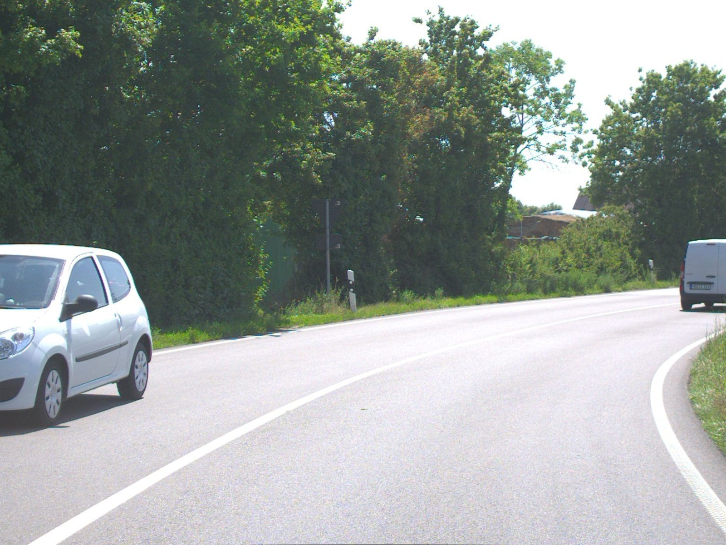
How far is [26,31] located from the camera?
78.7ft

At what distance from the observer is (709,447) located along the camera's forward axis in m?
12.4

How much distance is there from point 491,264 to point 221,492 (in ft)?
119

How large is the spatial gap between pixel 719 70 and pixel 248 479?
5478 centimetres

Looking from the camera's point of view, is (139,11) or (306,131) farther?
(306,131)

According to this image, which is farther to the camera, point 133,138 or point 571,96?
point 571,96

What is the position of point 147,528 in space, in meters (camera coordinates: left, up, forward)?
(1.16, -1.37, 8.40)

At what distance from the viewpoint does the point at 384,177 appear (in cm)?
3876

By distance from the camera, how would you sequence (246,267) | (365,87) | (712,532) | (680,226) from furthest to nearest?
1. (680,226)
2. (365,87)
3. (246,267)
4. (712,532)

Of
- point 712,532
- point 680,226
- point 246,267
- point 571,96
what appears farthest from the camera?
point 680,226

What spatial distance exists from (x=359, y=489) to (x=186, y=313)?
17.6m

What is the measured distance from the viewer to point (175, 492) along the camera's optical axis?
31.3 ft

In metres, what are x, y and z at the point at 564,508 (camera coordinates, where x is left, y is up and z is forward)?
(-1.21, -1.40, 9.30)

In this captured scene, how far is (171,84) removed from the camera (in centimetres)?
2668

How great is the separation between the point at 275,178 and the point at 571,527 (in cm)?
2849

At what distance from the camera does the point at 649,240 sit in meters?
58.9

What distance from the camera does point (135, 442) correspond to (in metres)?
12.0

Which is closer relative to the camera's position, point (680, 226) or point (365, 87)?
point (365, 87)

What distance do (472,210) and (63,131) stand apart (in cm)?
2217

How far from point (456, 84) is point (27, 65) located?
76.0 feet

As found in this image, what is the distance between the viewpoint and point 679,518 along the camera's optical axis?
9.12m

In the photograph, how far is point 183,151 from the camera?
91.9 ft

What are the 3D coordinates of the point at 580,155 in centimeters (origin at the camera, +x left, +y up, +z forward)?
(-709, 378, 5063)
